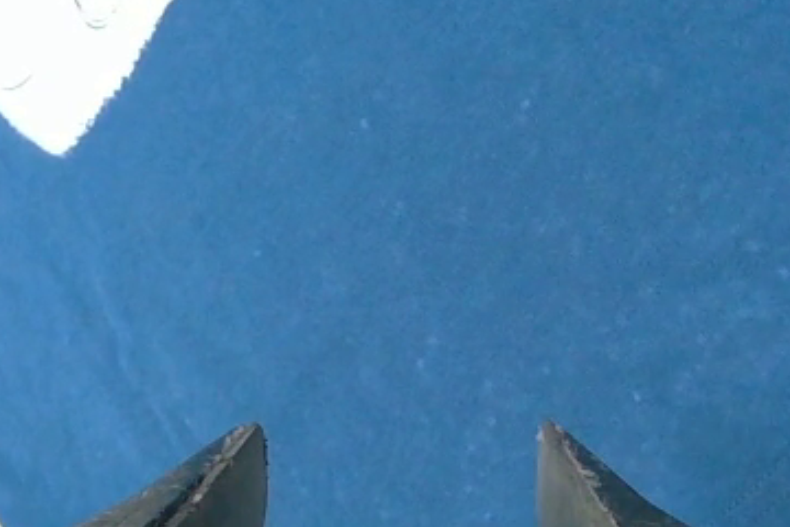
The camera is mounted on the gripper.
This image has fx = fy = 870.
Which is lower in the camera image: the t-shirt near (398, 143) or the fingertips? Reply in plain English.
In the camera image, the fingertips appear lower than the t-shirt near (398, 143).
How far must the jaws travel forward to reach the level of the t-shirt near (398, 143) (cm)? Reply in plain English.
That'd be 12.8 cm.
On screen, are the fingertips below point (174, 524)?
No.
